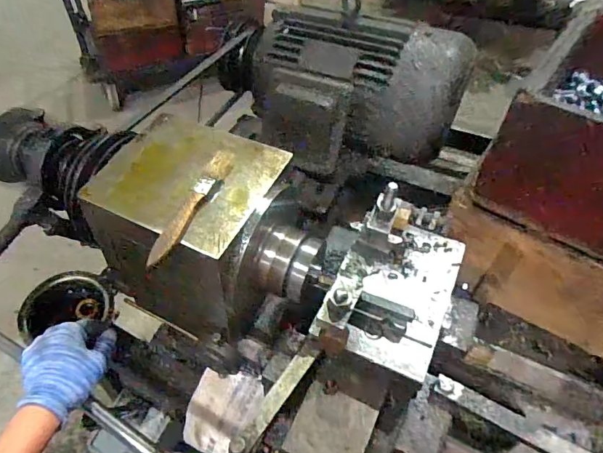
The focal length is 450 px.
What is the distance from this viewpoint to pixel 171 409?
2.084 ft

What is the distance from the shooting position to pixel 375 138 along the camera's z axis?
69.1 cm

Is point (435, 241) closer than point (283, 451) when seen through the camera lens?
No

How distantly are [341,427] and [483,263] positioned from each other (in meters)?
0.345

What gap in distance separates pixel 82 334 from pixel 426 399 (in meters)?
0.363

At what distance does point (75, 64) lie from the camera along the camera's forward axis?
2030mm

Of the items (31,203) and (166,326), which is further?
(166,326)

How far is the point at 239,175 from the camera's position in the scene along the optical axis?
451mm

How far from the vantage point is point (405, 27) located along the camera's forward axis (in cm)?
66.3

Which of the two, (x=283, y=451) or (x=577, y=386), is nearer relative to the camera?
(x=283, y=451)

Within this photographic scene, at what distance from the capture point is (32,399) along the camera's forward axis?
397 millimetres

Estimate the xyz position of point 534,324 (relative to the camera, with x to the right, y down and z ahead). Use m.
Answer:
(0.312, 0.135, 0.686)

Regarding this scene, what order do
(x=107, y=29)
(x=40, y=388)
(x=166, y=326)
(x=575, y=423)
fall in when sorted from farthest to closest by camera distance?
(x=107, y=29) > (x=166, y=326) > (x=575, y=423) > (x=40, y=388)

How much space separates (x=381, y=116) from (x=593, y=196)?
26.4 cm

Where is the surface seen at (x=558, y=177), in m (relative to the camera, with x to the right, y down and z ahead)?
(0.273, -0.054, 0.547)

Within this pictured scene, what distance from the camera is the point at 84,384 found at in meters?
0.435

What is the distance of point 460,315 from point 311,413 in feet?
0.695

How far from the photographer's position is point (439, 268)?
1.695 feet

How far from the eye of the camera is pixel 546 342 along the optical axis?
27.36 inches

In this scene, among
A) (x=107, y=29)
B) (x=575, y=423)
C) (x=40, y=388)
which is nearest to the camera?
(x=40, y=388)

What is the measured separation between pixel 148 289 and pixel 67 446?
1.026m

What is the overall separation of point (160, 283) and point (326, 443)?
241mm

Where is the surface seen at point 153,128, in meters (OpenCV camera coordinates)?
(-0.175, -0.115, 0.507)
